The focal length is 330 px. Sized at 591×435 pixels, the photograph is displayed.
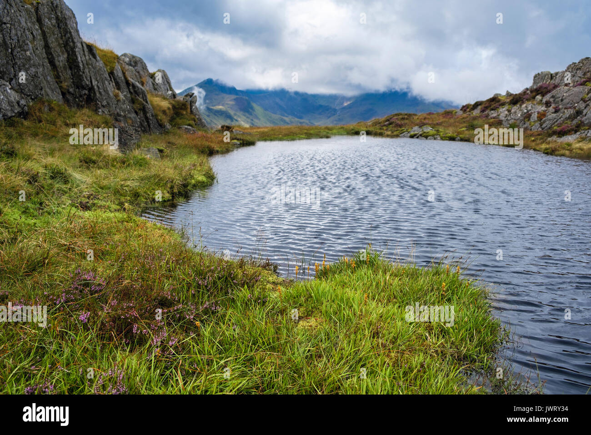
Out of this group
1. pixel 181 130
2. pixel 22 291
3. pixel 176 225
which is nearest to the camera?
pixel 22 291

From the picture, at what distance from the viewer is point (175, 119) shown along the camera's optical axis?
146ft

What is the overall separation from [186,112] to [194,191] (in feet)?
108

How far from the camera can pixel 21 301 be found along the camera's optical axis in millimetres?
4660

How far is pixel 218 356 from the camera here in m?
4.12

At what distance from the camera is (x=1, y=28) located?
1823cm

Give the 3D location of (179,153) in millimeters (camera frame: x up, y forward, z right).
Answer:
(5334, 27359, -9631)

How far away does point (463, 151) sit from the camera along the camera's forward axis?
136 ft

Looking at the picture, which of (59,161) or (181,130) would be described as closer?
(59,161)

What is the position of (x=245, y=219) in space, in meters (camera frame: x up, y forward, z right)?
(-0.08, 13.64, -2.06)

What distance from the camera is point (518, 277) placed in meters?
8.12

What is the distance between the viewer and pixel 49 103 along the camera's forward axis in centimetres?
2031

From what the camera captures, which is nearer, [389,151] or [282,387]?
[282,387]

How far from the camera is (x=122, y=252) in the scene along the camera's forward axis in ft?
23.1

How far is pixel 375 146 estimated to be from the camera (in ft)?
170

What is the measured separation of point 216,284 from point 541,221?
12899mm

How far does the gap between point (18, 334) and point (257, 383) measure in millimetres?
3020

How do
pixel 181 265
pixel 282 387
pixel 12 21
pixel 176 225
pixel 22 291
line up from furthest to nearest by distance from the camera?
pixel 12 21 → pixel 176 225 → pixel 181 265 → pixel 22 291 → pixel 282 387

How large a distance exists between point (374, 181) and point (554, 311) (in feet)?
54.0

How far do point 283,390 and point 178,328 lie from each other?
193cm

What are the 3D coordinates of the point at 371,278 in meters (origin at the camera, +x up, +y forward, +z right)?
(-1.26, 6.80, 1.57)

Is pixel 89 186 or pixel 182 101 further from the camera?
pixel 182 101
